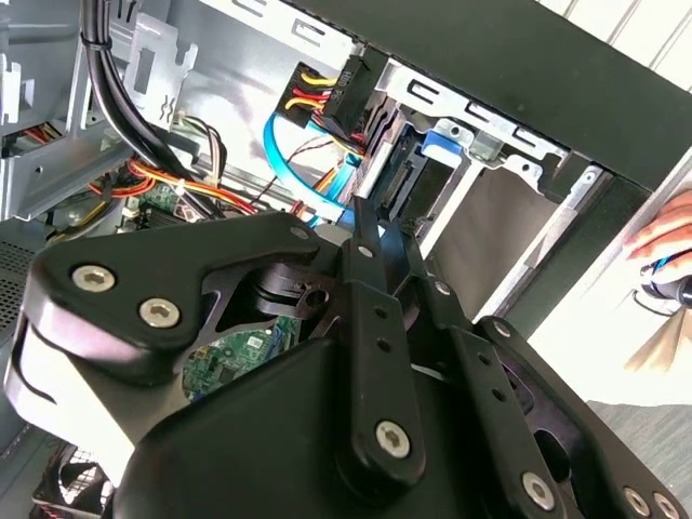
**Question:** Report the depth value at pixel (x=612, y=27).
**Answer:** approx. 12 inches

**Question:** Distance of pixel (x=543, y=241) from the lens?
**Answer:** approx. 8 inches

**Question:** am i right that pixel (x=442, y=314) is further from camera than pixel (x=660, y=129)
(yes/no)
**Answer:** no

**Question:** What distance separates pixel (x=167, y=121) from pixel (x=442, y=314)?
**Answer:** approx. 9 inches

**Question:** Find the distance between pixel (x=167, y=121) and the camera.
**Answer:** approx. 11 inches

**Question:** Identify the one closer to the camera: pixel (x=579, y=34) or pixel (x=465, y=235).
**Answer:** pixel (x=579, y=34)

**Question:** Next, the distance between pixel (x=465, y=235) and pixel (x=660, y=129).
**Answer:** approx. 6 inches

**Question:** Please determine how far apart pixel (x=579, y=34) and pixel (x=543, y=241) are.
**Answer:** approx. 3 inches

